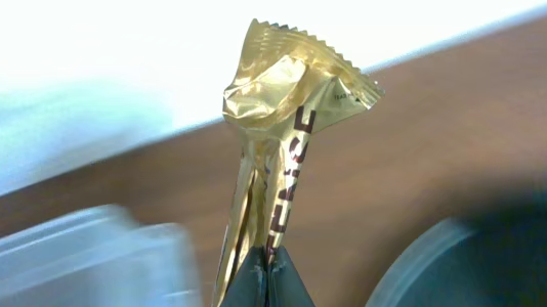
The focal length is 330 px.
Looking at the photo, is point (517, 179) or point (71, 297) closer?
point (517, 179)

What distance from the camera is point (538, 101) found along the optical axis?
0.296 meters

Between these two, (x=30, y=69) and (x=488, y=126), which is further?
(x=488, y=126)

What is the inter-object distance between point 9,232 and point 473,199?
1.750ft

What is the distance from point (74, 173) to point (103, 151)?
60 mm

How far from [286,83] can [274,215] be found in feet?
0.105

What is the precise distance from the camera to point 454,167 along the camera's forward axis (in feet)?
0.967

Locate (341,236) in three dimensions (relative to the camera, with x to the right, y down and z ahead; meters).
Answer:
(0.061, 0.075, 0.300)

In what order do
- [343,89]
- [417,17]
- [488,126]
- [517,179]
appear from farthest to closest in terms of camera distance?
[417,17] > [488,126] > [517,179] > [343,89]

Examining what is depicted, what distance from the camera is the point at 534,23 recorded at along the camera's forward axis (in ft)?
1.072

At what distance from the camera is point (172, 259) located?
1.096ft

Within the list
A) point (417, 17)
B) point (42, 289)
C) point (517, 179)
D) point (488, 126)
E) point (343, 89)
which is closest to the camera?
point (343, 89)

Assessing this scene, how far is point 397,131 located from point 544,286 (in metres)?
0.161

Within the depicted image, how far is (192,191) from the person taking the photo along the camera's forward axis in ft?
1.207

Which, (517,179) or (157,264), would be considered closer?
(517,179)

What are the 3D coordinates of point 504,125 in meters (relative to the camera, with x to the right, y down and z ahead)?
(0.208, -0.025, 0.297)

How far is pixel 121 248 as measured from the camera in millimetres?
350

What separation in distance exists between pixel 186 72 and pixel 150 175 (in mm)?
142

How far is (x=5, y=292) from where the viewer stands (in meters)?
0.374

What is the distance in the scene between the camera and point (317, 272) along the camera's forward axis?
29.4 centimetres

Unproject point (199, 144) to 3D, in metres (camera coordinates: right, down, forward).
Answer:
(-0.087, -0.010, 0.391)

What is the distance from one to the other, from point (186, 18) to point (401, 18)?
0.205 metres

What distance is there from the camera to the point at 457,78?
1.076 ft
